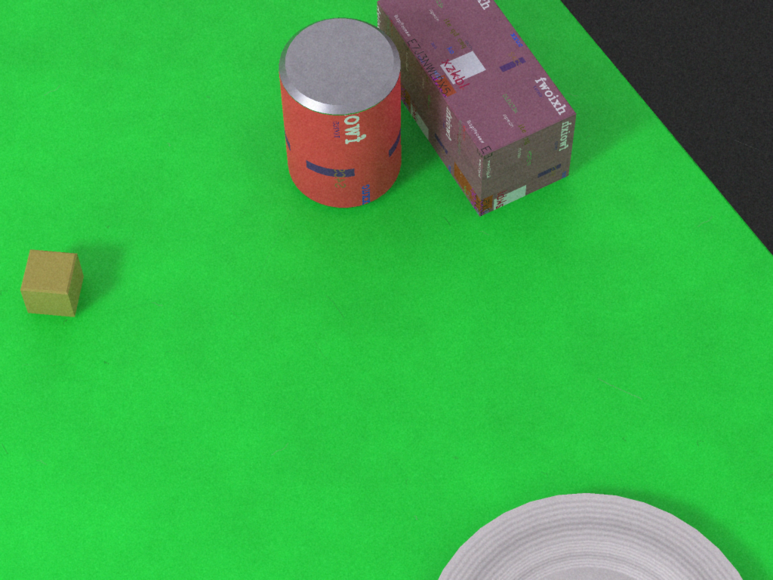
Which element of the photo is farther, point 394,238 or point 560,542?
point 394,238

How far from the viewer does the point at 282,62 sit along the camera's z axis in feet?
3.793

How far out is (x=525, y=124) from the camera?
117.8cm

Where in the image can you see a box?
(480, 97)

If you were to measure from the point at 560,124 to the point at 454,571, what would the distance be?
0.948ft

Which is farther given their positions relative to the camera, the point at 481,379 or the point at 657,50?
the point at 657,50

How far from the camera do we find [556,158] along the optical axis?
1.216 metres

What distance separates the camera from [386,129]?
3.849ft

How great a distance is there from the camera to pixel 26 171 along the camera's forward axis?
124.8cm

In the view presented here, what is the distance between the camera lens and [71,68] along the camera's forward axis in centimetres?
129.1

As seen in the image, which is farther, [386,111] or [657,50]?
[657,50]

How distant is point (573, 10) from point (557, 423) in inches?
51.62

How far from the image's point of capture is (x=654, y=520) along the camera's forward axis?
110.1 centimetres

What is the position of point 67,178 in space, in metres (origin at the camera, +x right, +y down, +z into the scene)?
(-0.208, -0.073, 1.245)

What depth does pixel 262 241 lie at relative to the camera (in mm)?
1219

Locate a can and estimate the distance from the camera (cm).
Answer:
(342, 111), 113.8 cm

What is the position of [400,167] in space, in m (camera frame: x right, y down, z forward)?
(0.009, -0.080, 1.242)

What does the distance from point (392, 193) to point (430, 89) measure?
0.247 ft

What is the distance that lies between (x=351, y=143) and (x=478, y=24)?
12.6 cm
